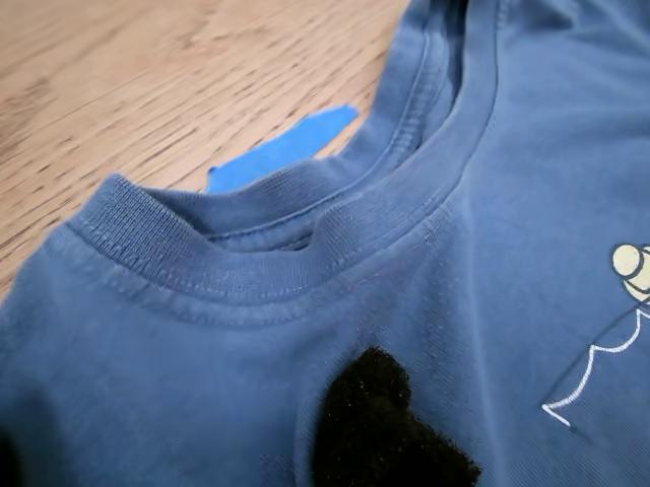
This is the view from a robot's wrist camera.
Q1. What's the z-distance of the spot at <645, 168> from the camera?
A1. 4.6 in.

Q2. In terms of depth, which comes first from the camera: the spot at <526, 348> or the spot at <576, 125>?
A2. The spot at <526, 348>.

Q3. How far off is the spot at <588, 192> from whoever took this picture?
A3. 4.4 in.

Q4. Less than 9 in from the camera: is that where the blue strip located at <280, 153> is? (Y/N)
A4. Y.

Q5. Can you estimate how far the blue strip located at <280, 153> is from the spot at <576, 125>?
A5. 4.0 in.

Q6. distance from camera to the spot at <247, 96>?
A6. 5.1 in.

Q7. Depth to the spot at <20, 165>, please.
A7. 4.2 in.

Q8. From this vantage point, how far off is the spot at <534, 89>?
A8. 5.3 in.

